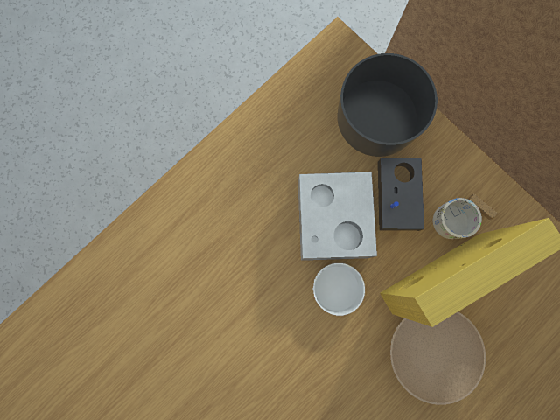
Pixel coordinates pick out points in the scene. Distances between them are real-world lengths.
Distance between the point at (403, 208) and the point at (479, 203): 13.9cm
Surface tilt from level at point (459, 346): 31°
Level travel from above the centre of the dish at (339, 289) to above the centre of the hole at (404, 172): 23.7cm
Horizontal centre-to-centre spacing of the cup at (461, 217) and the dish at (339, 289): 23.9cm
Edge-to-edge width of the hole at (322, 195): 3.9cm
